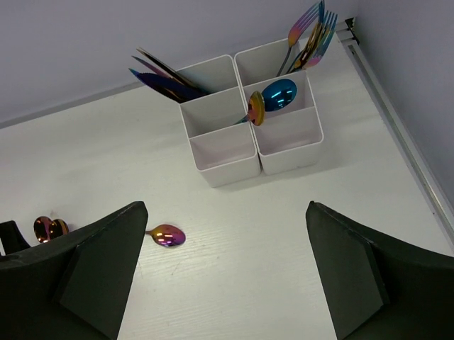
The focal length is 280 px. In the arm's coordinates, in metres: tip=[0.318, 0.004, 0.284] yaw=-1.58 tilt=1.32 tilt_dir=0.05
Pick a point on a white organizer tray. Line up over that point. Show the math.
White organizer tray: at (287, 142)
Spot straight below the gripper: (268, 270)
Gap right in the picture ≈ 0.045 m
Gap up in the picture ≈ 0.199 m
Picture right, in the arm's axes = (cos(yaw), sin(yaw)) = (cos(-1.58), sin(-1.58)) = (-0.009, -1.000)
Picture up, in the arm's axes = (-sin(yaw), cos(yaw)) = (1.000, -0.009)
Move = gap right × picture right + gap up × picture up = 0.045 × (-0.009, -1.000) + 0.199 × (1.000, -0.009) = (0.199, -0.047) m
Target = tip + move = (0.318, 0.004) + (0.199, -0.047) = (0.517, -0.043) m
Length of the move = √(0.199² + (-0.047)²) = 0.204 m
Lined up before the move (within 0.02 m)? 0.204 ≥ 0.02, so no
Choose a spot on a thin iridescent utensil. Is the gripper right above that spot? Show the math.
Thin iridescent utensil: at (308, 18)
Spot straight below the gripper: (268, 270)
Gap right in the picture ≈ 0.086 m
Gap up in the picture ≈ 0.299 m
Picture right, in the arm's axes = (cos(yaw), sin(yaw)) = (cos(-1.58), sin(-1.58)) = (-0.009, -1.000)
Picture up, in the arm's axes = (-sin(yaw), cos(yaw)) = (1.000, -0.009)
Move = gap right × picture right + gap up × picture up = 0.086 × (-0.009, -1.000) + 0.299 × (1.000, -0.009) = (0.298, -0.089) m
Target = tip + move = (0.318, 0.004) + (0.298, -0.089) = (0.616, -0.085) m
Length of the move = √(0.298² + (-0.089)²) = 0.311 m
Lined up (within 0.02 m)? 0.311 ≥ 0.02, so no
